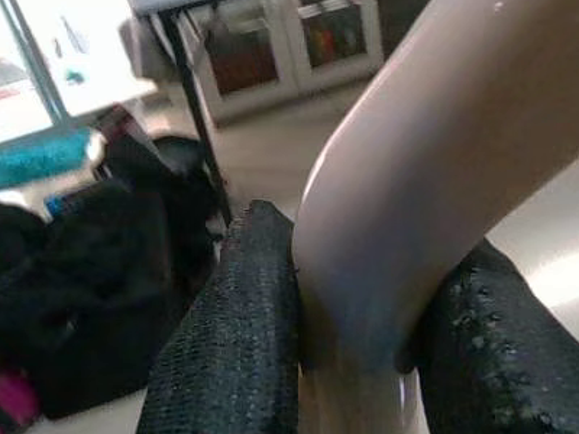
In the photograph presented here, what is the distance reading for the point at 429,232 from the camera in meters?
0.068

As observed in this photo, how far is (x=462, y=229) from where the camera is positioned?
2.66 inches

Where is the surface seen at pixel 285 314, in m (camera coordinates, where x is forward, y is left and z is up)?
(0.068, 0.000, -0.011)

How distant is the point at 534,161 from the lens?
0.062 metres

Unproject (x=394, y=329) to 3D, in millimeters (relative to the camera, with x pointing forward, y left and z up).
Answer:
(78, -14, -15)

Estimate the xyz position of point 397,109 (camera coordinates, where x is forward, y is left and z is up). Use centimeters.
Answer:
(6.5, -1.2, 1.2)

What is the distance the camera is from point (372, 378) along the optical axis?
0.282 ft

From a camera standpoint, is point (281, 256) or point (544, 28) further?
point (281, 256)

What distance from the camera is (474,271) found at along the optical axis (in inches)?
2.83

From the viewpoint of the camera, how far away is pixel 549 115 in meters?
0.059

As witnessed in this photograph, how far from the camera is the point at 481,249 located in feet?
0.249

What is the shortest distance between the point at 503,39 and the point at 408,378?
0.171ft

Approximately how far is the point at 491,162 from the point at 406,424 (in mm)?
55

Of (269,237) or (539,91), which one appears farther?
(269,237)

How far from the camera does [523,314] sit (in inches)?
2.60

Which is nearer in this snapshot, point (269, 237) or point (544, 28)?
point (544, 28)

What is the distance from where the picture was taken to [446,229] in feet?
0.222
